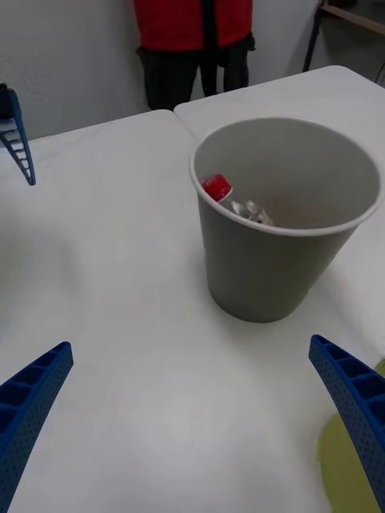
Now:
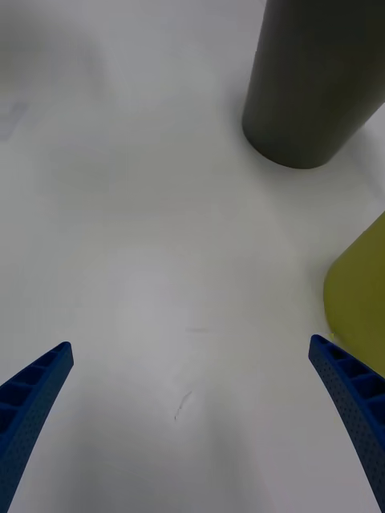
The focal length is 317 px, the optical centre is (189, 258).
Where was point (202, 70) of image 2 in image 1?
[165, 236]
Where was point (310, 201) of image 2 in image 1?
[284, 357]
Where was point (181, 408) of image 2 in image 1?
out of view
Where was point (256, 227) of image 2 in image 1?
[234, 401]
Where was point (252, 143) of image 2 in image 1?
[219, 305]
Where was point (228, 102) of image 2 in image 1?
[192, 264]
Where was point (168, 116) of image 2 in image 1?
[137, 294]
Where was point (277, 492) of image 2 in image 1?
out of view
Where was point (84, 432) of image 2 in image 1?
out of view
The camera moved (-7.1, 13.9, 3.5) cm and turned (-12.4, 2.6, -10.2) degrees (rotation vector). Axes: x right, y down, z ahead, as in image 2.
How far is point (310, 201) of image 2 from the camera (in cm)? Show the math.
Match in image 1: (284, 357)
Lens distortion: small
Corrected for the turn = (284, 357) rotated by (12.4, -2.6, 10.2) degrees = (253, 298)
Parallax in y = 298 - 201 = 97 px
Pixels from centre = 298 - 258 = 40 px
Depth = (focal length * move down - pixels from centre * move ahead) / parallax = (317 * 13.9 - 40 * 3.5) / 97 = (4406.3 - 140) / 97 = 4266.3 / 97 = 44.0 cm
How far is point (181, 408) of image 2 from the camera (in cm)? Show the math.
Match in image 1: out of view, so can't triangulate
Estimated depth ~ 29.6 cm
